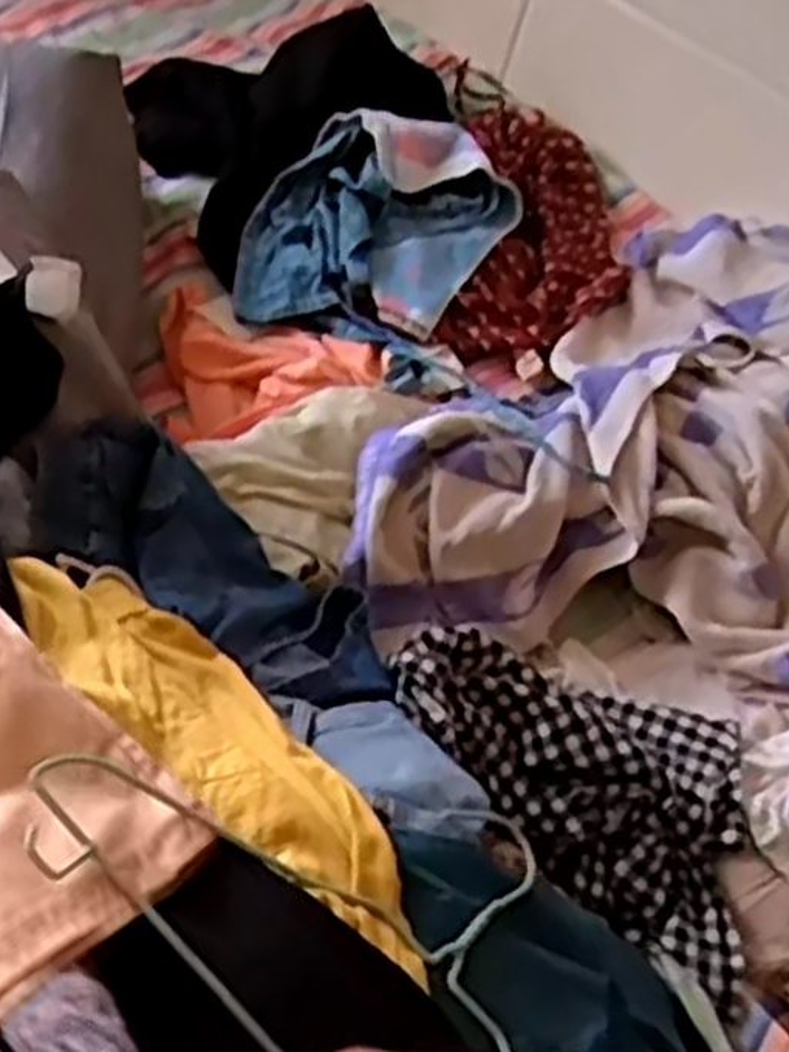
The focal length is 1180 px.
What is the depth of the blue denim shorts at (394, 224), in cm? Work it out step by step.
Endpoints: (245, 224), (518, 224)
Real size ≈ 30.2 cm
Apparent size = 518 − 245 = 273 px
Depth = focal length × real size ÷ apparent size = 1180 × 30.2 ÷ 273 = 130.5 cm
